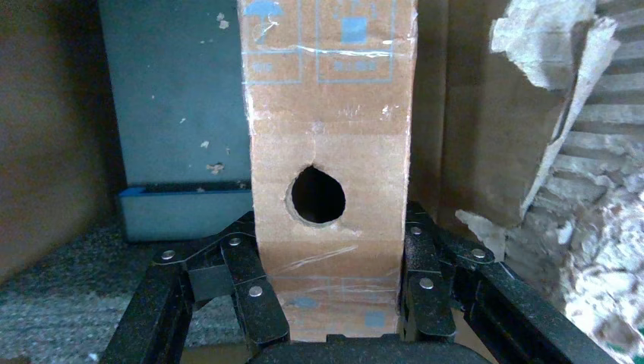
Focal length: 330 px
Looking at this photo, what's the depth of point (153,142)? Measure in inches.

9.8 inches

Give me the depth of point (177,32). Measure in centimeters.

22.9 centimeters

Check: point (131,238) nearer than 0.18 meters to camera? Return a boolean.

false

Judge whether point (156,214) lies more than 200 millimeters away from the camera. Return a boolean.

true

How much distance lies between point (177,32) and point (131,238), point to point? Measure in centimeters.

15.8 centimeters

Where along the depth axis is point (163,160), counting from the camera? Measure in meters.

0.252 meters

